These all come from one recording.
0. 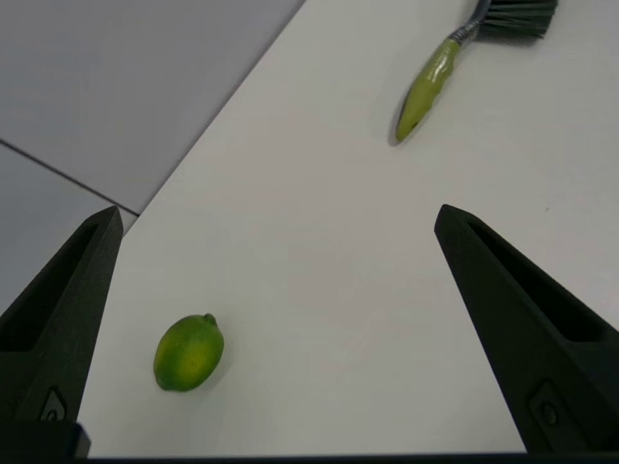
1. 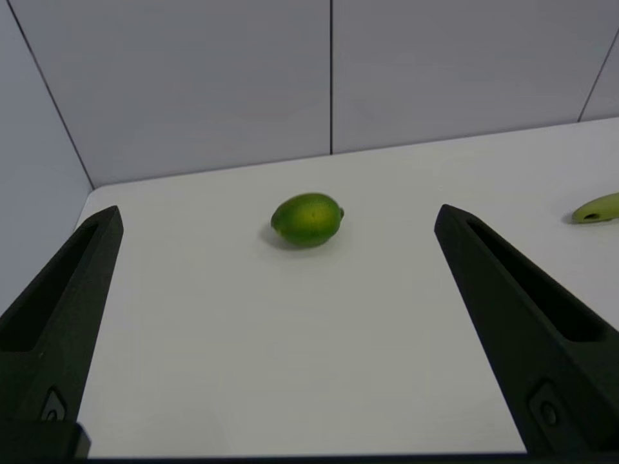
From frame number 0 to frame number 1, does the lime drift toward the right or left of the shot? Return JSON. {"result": "right"}
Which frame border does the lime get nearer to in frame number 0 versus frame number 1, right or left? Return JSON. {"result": "left"}
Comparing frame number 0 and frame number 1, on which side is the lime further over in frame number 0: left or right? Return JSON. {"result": "left"}
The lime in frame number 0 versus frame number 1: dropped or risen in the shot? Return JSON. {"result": "dropped"}
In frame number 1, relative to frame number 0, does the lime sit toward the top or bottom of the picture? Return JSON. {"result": "top"}
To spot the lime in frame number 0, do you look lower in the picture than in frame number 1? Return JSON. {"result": "yes"}
